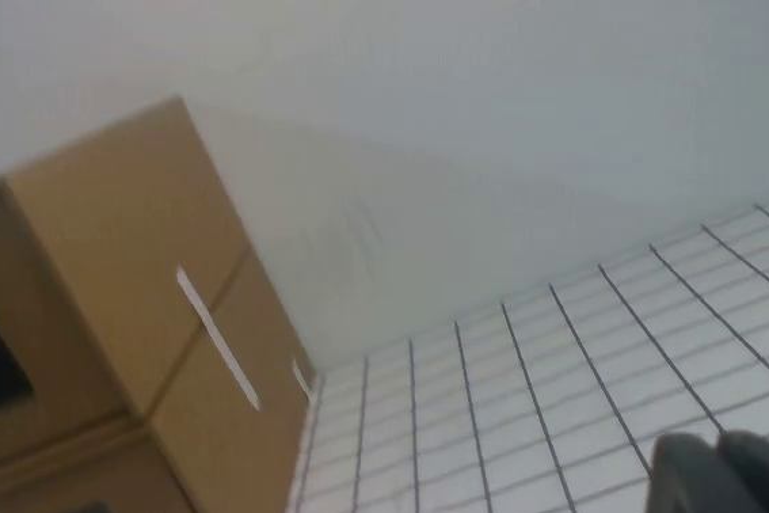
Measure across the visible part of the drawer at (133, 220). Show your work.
Real size: about 13.4 cm
Edges: (91, 135), (190, 335)
Size in pixels = sqrt((190 - 91)^2 + (335 - 135)^2) = 223 px
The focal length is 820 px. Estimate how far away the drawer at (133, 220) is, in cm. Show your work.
Depth = focal length * real size / size in pixels = 820 * 13.4 / 223 = 49.3 cm
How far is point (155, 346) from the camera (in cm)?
46.9
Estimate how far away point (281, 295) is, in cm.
77.4
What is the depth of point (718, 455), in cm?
10.0
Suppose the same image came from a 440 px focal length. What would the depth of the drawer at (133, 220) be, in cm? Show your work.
Depth = focal length * real size / size in pixels = 440 * 13.4 / 223 = 26.4 cm
